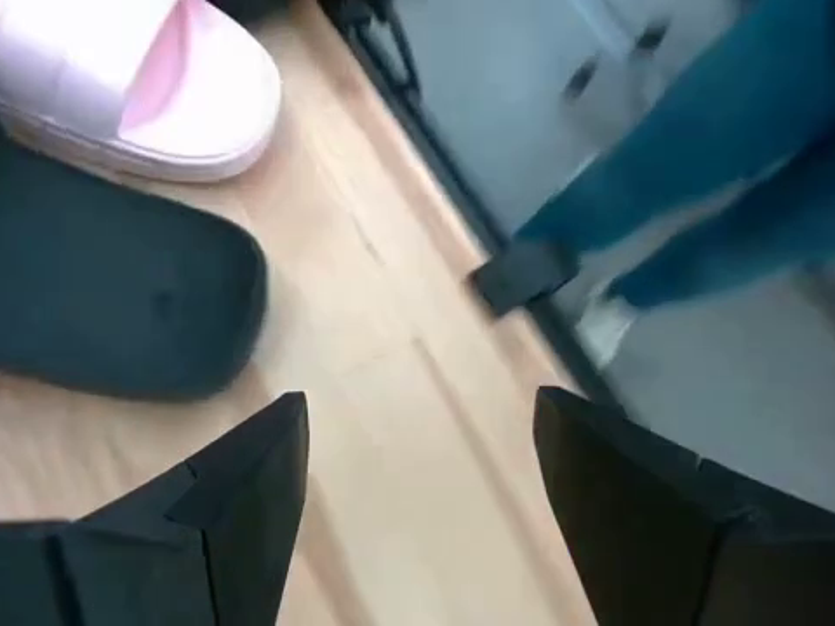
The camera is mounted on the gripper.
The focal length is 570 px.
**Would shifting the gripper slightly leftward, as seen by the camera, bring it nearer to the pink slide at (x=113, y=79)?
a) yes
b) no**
a

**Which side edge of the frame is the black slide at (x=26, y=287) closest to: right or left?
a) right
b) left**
b

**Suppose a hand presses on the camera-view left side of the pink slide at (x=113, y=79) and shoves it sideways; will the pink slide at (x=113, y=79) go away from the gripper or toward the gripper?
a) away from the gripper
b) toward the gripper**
b

